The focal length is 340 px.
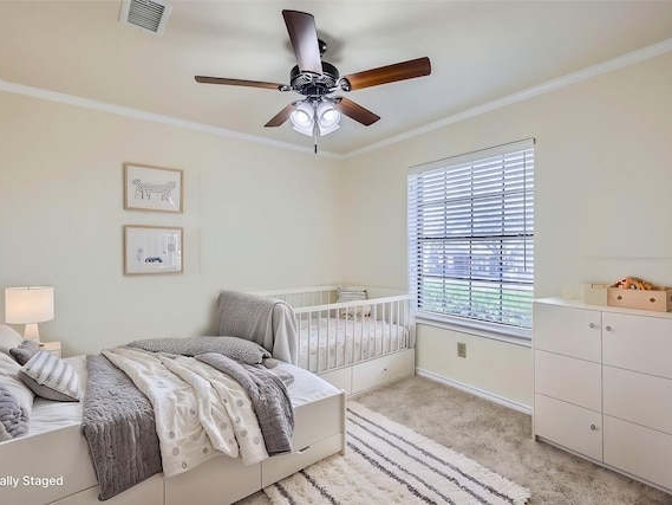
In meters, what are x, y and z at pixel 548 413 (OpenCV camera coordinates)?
(1.35, 1.02, 2.19)

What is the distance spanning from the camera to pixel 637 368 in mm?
1845

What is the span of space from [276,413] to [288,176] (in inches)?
104

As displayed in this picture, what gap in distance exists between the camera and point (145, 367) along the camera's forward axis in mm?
2062

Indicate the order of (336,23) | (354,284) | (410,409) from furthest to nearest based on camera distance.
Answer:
(354,284) → (410,409) → (336,23)

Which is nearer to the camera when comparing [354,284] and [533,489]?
[533,489]

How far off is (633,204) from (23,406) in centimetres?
333

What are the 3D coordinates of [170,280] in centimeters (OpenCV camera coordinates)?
(-147, 25, 305)

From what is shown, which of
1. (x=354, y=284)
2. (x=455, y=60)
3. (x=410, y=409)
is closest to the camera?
(x=455, y=60)

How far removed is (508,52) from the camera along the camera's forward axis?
205cm

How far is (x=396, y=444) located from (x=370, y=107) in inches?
97.6

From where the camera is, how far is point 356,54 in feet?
6.76

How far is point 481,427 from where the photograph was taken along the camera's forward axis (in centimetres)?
243

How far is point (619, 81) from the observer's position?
2.18m

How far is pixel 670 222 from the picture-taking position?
1998mm

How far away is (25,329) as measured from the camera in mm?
2411

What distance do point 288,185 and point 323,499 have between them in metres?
2.92

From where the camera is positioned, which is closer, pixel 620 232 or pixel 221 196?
pixel 620 232

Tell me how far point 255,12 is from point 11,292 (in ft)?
7.45

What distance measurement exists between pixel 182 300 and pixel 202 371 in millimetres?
1321

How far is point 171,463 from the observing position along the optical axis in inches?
58.6

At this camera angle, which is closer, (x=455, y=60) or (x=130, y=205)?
(x=455, y=60)

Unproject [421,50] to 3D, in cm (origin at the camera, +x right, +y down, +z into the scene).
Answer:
(50, -118, 202)
